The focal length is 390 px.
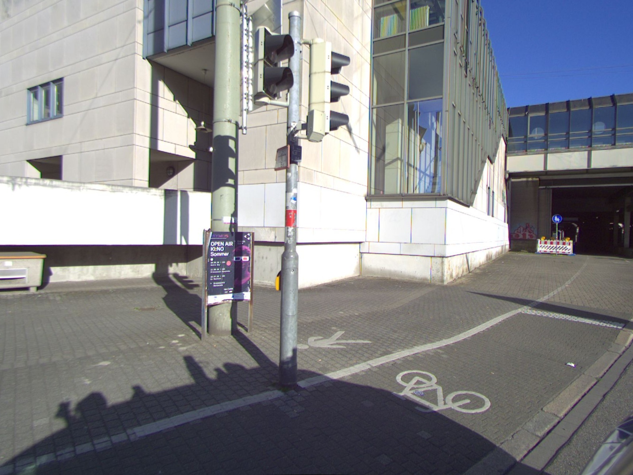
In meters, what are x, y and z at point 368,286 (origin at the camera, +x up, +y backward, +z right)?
(-1.11, -9.29, 1.23)

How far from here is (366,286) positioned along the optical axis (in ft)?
30.6

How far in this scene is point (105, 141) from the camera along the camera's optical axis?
39.9ft

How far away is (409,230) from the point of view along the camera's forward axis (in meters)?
11.3

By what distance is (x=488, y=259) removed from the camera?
18.9 m

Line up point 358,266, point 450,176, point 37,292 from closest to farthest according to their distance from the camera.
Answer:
point 37,292, point 450,176, point 358,266

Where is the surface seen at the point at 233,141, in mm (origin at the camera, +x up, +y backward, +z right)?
(1163, -4909, -1042)

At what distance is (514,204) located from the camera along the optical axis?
33.8 meters

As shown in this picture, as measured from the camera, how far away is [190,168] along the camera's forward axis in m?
13.8

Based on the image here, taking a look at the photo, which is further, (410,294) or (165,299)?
(410,294)

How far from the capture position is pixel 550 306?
7943 mm

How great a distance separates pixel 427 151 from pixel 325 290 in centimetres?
1174

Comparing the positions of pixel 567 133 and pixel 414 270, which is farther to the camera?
pixel 567 133

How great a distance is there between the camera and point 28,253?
24.7ft

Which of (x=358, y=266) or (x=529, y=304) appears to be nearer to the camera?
(x=529, y=304)

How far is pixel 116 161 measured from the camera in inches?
467

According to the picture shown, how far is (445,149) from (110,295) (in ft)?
29.0

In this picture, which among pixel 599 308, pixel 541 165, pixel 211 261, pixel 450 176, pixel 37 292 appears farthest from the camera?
pixel 541 165

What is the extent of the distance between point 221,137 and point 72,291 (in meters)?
5.04

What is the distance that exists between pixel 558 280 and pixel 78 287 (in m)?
13.3

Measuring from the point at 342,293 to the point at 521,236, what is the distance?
3049 cm

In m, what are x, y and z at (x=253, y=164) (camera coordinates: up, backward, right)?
(1.67, -9.26, -1.51)

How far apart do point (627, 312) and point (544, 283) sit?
3.70 meters
